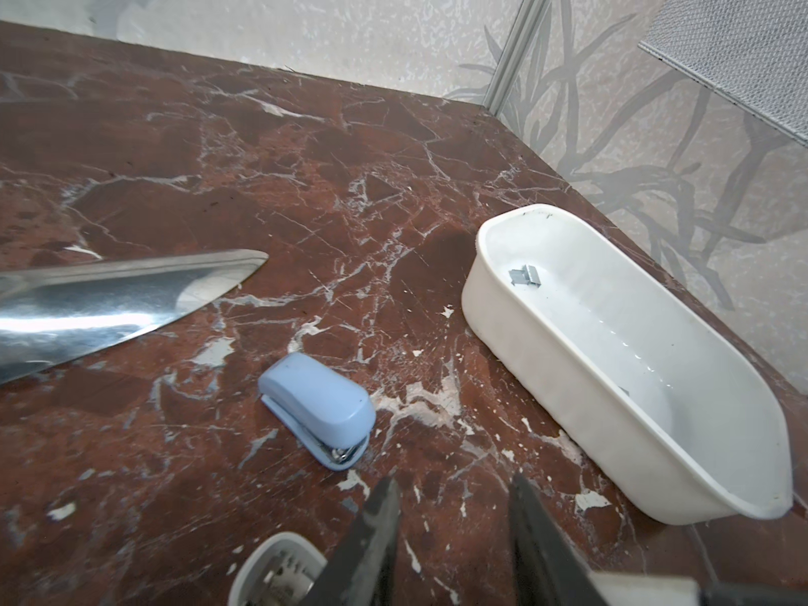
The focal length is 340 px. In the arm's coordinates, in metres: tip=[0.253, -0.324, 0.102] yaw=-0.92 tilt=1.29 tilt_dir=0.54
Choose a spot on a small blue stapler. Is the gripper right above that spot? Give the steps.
Small blue stapler: at (319, 407)
Spot straight below the gripper: (369, 571)
Offset right in the image ≈ -0.040 m
Offset up in the image ≈ 0.049 m
Image right, in the arm's axes = (cos(yaw), sin(yaw)) = (cos(-0.92), sin(-0.92)) = (0.606, -0.796)
Image up, in the arm's axes = (-sin(yaw), cos(yaw)) = (0.796, 0.606)
Move = offset right · image right + offset up · image up = -0.040 · (0.606, -0.796) + 0.049 · (0.796, 0.606) = (0.015, 0.062) m
Target = tip + move = (0.253, -0.324) + (0.015, 0.062) = (0.268, -0.262) m
Length of the move = √(0.015² + 0.062²) = 0.064 m
Lined up (within 0.02 m)? 0.064 ≥ 0.02, so no
